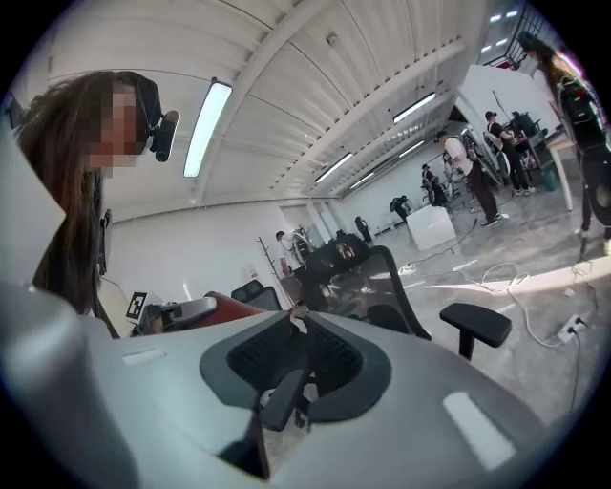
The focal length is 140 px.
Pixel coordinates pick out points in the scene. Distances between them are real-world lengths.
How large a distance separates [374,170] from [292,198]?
314.6cm

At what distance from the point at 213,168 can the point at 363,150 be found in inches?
157.24

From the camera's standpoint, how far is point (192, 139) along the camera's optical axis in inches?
42.39

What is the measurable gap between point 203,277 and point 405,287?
308.5cm

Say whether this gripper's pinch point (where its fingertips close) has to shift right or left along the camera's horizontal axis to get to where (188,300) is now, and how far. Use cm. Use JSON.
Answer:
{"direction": "left", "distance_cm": 176.1}

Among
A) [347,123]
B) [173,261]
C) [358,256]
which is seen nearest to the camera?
[358,256]

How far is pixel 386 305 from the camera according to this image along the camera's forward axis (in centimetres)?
60.5

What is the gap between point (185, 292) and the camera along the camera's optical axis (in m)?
1.82

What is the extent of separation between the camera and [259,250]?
3030mm

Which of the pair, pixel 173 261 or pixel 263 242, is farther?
pixel 263 242

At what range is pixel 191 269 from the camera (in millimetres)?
2014

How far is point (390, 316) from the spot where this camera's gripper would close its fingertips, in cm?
69.7

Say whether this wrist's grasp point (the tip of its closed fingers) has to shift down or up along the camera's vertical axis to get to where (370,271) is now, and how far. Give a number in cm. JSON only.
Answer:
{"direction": "down", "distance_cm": 10.6}

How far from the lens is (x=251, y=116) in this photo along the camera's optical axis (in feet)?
4.96

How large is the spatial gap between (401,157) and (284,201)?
14.346ft

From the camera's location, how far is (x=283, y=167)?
3073 millimetres

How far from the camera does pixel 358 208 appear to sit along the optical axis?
525.9cm

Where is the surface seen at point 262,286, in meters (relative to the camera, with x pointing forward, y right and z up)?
(1.487, -0.434, -0.483)

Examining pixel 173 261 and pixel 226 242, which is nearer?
pixel 173 261

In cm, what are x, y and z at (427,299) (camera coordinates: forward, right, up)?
(122.4, 136.6, -63.7)

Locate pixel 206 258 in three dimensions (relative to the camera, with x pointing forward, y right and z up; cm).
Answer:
(225.4, -167.7, -29.9)

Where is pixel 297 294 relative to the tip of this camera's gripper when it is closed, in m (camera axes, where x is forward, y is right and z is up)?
(2.805, -0.098, -1.065)

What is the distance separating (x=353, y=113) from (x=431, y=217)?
2.46 m

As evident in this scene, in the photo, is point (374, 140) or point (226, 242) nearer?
point (226, 242)

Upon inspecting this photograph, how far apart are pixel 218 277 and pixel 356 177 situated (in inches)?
205.59

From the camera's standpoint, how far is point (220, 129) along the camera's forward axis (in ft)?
4.28

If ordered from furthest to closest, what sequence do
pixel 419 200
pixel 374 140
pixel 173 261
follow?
1. pixel 419 200
2. pixel 374 140
3. pixel 173 261
